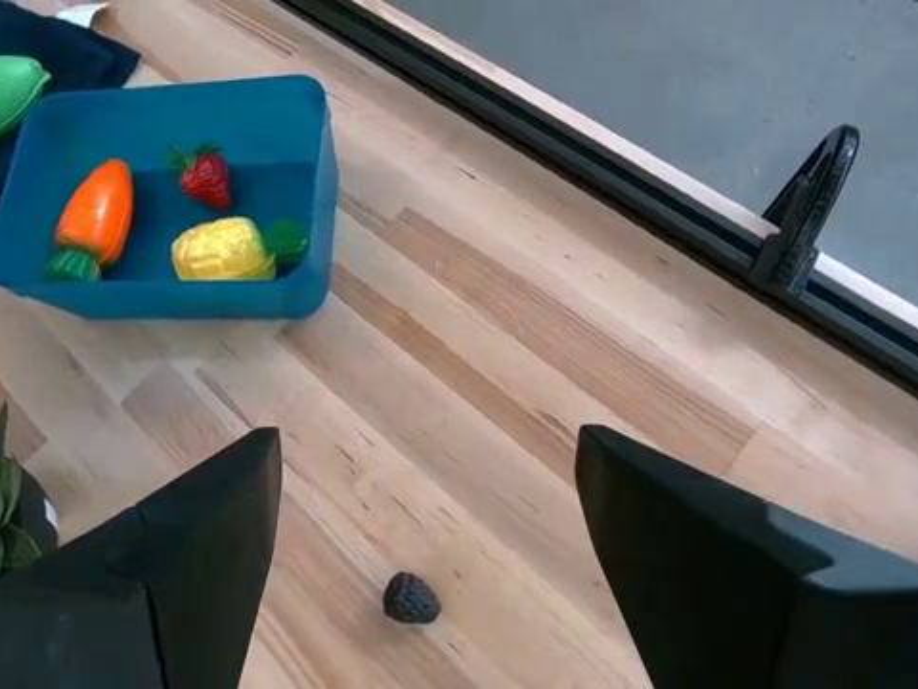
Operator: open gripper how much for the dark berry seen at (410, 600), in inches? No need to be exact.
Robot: Roughly 1 in.
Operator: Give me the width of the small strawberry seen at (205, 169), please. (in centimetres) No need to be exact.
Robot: Around 3 cm, I'd say.
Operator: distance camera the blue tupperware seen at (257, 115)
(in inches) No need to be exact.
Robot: Around 15 in.
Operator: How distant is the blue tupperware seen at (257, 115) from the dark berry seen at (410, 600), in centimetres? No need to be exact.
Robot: ~28 cm
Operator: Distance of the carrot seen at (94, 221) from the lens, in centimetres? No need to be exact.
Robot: Somewhere near 37 cm.
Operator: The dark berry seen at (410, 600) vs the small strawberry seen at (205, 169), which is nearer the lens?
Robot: The dark berry is closest.
